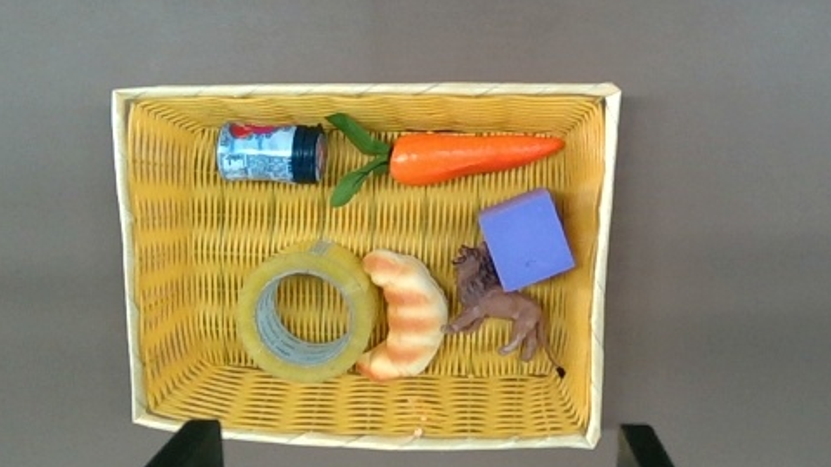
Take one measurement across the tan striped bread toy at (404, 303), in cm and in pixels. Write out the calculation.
Real size ≈ 10.2 cm
Endpoints: (401, 375), (407, 255)
Apparent size = √((407 − 401)² + (375 − 255)²) = 120 px
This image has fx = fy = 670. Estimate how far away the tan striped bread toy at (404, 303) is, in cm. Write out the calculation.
Depth = focal length × real size ÷ apparent size = 670 × 10.2 ÷ 120 = 56.9 cm
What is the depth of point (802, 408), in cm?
59.8
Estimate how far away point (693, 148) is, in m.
0.573
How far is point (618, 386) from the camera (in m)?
0.600
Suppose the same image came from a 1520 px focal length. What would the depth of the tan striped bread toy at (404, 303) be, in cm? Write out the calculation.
Depth = focal length × real size ÷ apparent size = 1520 × 10.2 ÷ 120 = 129.2 cm
